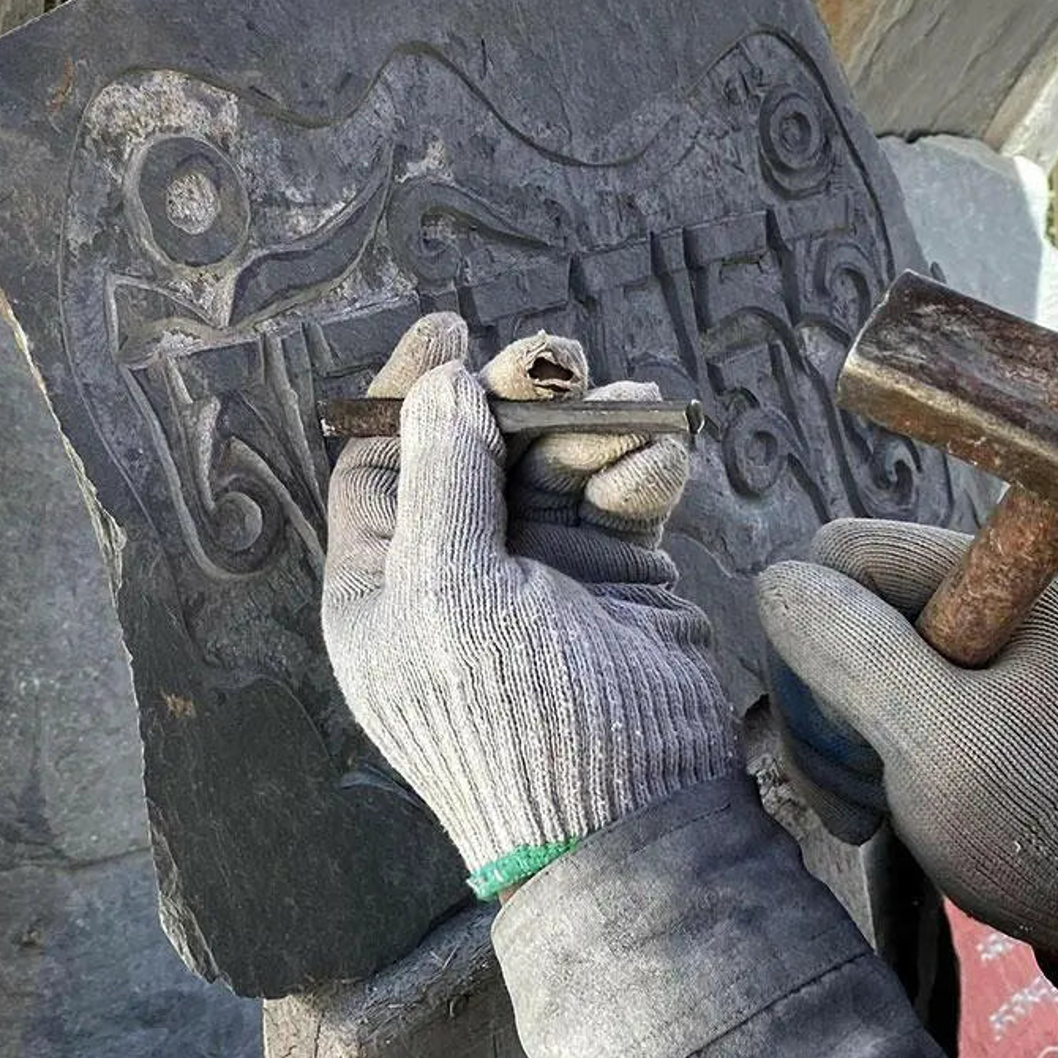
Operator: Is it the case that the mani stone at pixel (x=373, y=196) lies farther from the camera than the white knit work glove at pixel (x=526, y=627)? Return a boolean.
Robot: true
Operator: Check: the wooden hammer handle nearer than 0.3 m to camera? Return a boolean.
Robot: false
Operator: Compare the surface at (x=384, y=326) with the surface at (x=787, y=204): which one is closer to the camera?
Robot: the surface at (x=384, y=326)
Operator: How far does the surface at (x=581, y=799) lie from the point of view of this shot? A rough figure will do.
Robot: 0.70 m
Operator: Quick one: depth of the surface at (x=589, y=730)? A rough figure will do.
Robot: 0.70 m
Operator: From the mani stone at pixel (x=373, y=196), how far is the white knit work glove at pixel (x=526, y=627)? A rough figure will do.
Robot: 0.26 m
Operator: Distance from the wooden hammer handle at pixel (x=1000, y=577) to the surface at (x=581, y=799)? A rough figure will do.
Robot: 0.15 m
